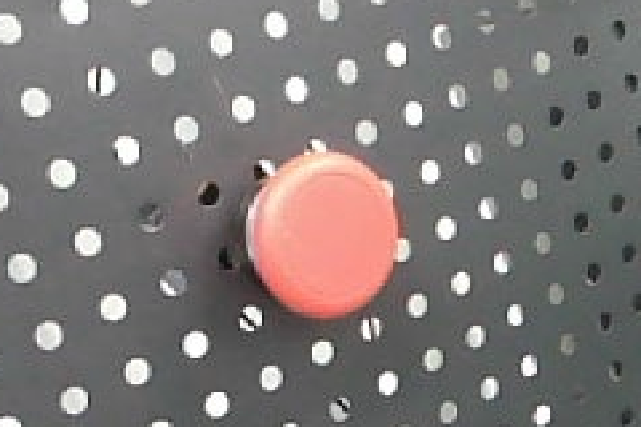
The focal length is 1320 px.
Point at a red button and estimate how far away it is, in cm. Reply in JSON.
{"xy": [321, 222], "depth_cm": 30.2}
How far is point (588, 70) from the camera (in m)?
0.387
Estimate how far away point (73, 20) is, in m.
0.295
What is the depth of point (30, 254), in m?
0.292
